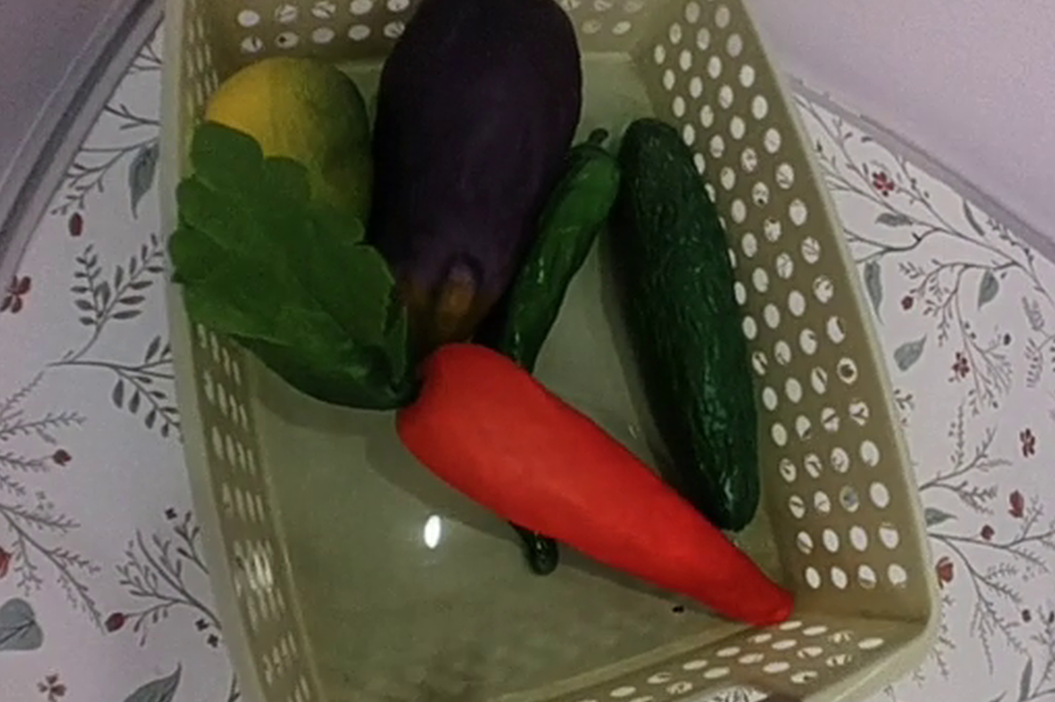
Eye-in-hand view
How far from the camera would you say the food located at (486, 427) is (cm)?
approx. 19.1 centimetres

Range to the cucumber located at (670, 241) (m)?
approx. 0.255 metres

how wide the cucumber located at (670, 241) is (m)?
approx. 0.044 metres

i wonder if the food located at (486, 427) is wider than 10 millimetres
yes

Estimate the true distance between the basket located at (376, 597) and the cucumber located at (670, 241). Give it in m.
approx. 0.166 metres

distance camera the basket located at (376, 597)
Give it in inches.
approx. 9.1 inches

